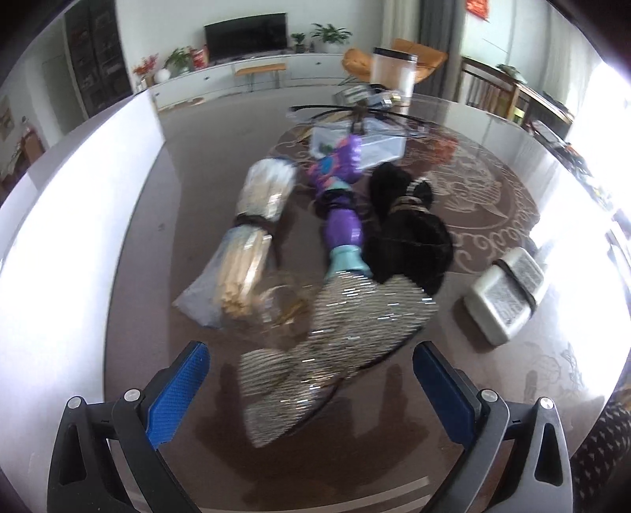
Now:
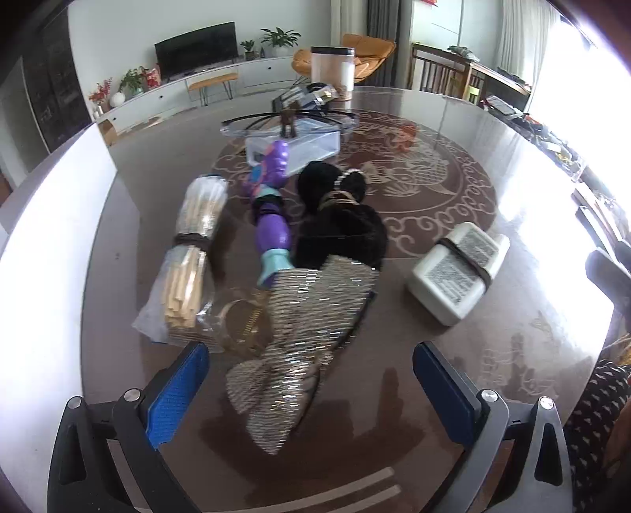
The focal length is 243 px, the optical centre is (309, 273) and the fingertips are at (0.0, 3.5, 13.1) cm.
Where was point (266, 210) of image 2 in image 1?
[338, 204]
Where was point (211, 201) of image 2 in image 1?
[280, 185]
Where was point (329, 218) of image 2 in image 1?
[404, 223]
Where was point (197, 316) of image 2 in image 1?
[255, 304]
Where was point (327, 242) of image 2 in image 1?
[403, 246]
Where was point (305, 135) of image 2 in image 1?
[372, 135]
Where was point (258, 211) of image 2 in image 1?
[327, 204]
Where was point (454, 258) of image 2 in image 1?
[508, 281]
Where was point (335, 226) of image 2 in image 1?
[410, 232]
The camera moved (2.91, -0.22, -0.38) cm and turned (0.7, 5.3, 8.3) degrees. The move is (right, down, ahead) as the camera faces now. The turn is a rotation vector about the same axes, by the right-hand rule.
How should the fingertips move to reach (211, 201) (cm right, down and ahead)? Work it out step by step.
In image 1: (280, 185)
Lens distortion: too large to triangulate
Estimated depth ≈ 17.3 cm
Right of the camera ≈ -7.6 cm
Down from the camera ≈ -5.6 cm
Offset = (right, down, depth) − fingertips = (-7.6, -5.6, 17.3) − (0.0, 3.5, 13.1) = (-7.6, -9.1, 4.2) cm
Is that point where the fingertips would close? no
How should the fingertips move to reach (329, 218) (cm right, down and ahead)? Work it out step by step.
In image 1: (404, 223)
Lens distortion: too large to triangulate
Estimated depth ≈ 15.9 cm
Right of the camera = (x − centre x) × depth ÷ focal length = (329 − 309) × 15.9 ÷ 243 = 1.3 cm
Down from the camera = (y − centre y) × depth ÷ focal length = (218 − 273) × 15.9 ÷ 243 = -3.6 cm
Offset = (right, down, depth) − fingertips = (1.3, -3.6, 15.9) − (0.0, 3.5, 13.1) = (1.3, -7.1, 2.8) cm
Is that point where the fingertips would close? no
